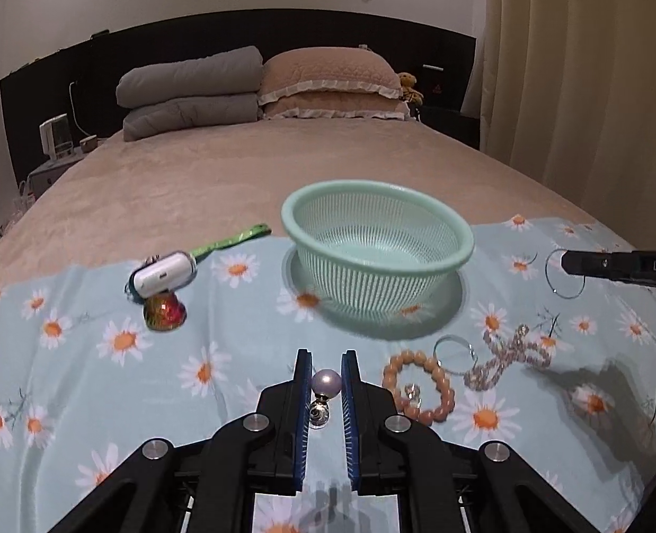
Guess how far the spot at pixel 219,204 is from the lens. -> 53 centimeters.
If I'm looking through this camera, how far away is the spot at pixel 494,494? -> 5 centimeters.
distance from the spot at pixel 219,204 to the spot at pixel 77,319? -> 31 centimeters.
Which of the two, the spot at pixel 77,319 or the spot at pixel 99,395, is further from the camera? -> The spot at pixel 77,319.
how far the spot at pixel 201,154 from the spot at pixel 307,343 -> 72 centimeters.
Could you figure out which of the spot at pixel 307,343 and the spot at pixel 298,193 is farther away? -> The spot at pixel 298,193.
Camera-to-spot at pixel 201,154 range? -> 81 centimeters.
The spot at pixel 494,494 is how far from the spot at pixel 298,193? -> 36 centimeters.
